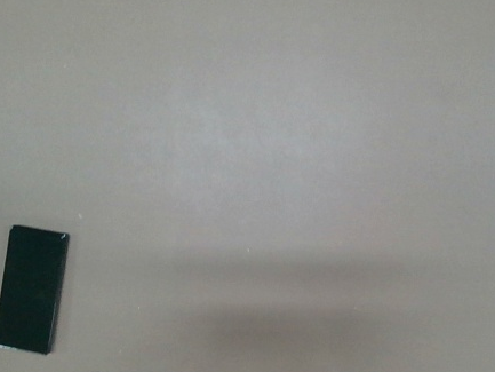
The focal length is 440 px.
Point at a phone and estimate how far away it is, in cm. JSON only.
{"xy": [30, 289], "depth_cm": 55.3}
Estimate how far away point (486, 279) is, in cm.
56.5
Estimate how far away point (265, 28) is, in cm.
53.9
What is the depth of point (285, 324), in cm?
56.8
